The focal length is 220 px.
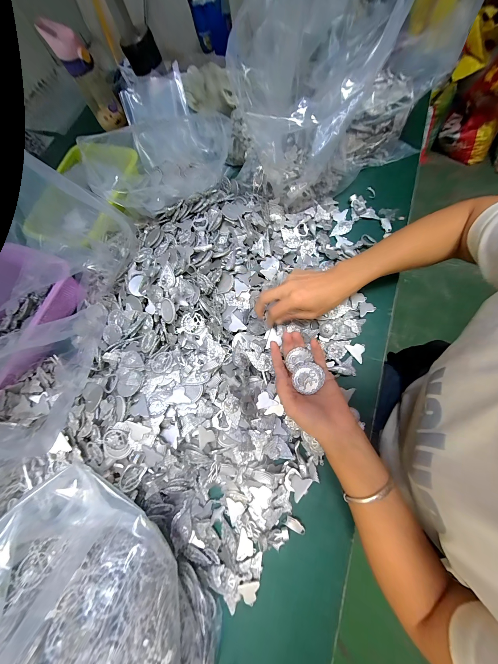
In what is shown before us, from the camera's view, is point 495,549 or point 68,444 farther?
point 68,444

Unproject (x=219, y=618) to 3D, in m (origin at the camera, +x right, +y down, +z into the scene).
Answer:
(-0.039, 0.374, 0.293)

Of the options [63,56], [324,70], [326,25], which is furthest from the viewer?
[63,56]

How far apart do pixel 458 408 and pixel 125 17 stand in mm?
1065

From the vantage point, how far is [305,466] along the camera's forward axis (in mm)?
321

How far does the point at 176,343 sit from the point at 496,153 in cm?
192.0

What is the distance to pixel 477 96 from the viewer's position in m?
1.009

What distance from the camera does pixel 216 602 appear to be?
0.299 meters

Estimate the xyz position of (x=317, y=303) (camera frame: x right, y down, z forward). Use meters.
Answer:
(0.093, -0.039, 0.304)

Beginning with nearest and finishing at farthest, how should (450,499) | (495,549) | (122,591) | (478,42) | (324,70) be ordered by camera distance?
(495,549) < (450,499) < (122,591) < (324,70) < (478,42)

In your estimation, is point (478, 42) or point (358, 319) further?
point (478, 42)

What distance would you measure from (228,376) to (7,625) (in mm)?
338

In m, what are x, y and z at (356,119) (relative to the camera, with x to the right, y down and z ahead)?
(0.195, -0.385, 0.407)

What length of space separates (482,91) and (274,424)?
1.700 m

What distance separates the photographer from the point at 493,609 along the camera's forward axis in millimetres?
159

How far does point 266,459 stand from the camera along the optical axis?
324 millimetres

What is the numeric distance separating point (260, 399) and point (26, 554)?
328mm

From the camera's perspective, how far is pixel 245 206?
43.8 centimetres

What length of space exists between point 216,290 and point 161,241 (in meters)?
0.139

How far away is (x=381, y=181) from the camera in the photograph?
1.498 ft

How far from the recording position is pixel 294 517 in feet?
1.024

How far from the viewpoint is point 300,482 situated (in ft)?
1.023

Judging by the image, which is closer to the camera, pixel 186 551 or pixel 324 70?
pixel 186 551
